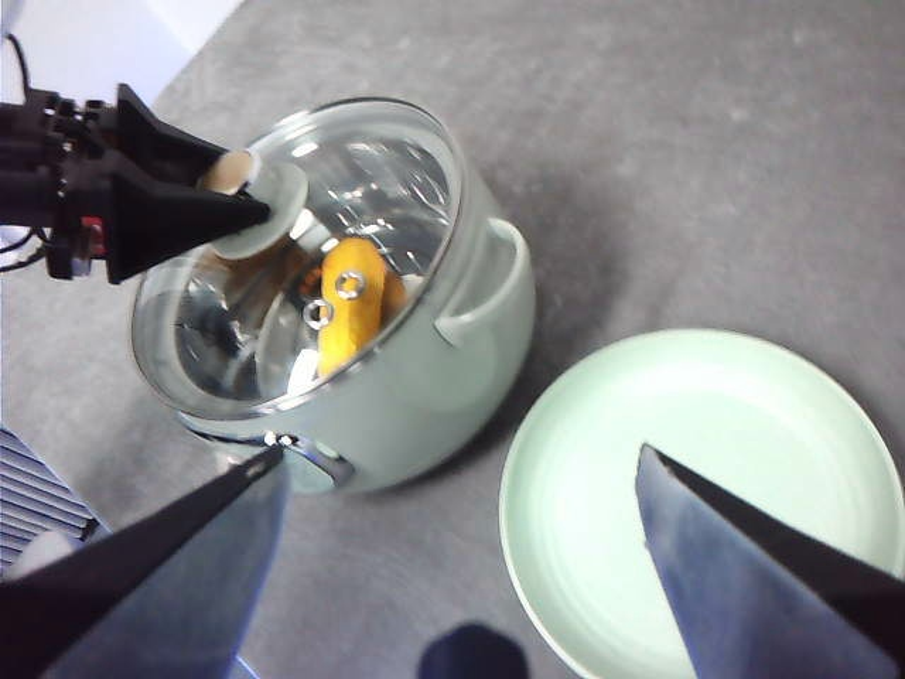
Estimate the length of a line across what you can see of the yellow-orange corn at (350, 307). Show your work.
Real size ≈ 4.2 cm
Edge pixels: (322, 306), (383, 309)
Apparent size = sqrt((383 - 322)^2 + (309 - 306)^2) = 61 px
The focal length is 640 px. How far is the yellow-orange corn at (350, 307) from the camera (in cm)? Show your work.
Depth = focal length * real size / apparent size = 640 * 4.2 / 61 = 44.1 cm
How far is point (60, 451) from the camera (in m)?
0.63
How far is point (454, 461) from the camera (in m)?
0.44
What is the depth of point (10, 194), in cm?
32.9
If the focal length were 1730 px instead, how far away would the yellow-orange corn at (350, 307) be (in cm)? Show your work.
Depth = focal length * real size / apparent size = 1730 * 4.2 / 61 = 119.1 cm
